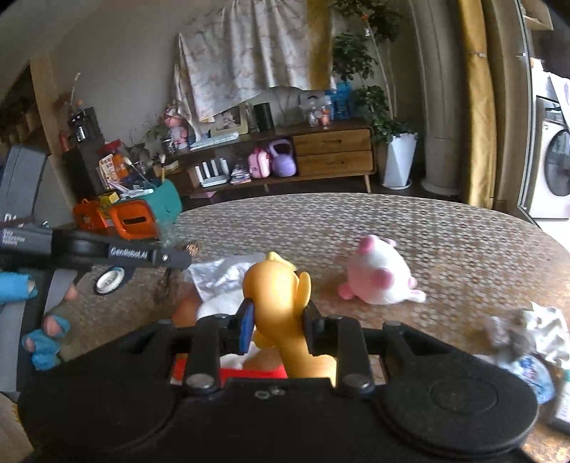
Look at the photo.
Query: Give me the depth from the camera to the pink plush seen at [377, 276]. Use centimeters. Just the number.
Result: 34.3
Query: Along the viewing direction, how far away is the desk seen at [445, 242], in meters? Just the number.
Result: 0.477
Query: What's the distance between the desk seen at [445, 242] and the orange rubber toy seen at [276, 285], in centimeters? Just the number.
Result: 49.2
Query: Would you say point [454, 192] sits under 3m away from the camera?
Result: Yes
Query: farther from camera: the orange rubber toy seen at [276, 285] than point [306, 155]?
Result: No
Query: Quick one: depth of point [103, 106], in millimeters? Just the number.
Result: 1973
